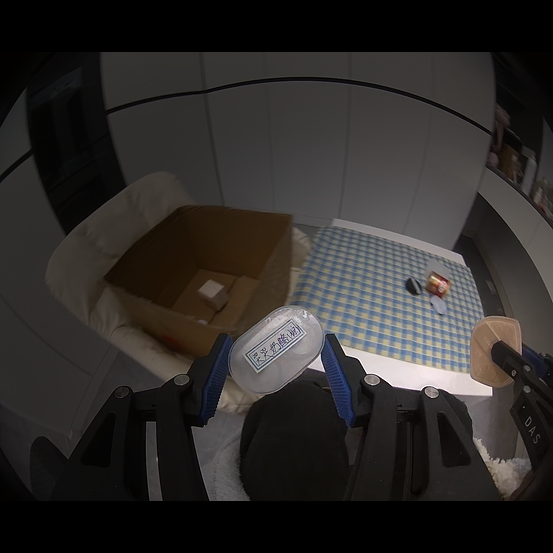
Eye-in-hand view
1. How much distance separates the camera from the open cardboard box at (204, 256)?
22.4 inches
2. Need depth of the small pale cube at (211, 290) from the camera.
19.1 inches
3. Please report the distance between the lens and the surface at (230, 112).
38.3 inches
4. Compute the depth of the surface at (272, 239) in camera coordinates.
18.0 inches
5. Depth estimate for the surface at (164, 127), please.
29.7 inches
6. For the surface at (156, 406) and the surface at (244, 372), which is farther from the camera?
The surface at (244, 372)
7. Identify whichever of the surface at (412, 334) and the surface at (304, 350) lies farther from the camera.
The surface at (412, 334)
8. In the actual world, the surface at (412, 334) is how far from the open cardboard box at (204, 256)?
22.3 inches
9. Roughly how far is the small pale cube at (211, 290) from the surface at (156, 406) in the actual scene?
17.2 inches
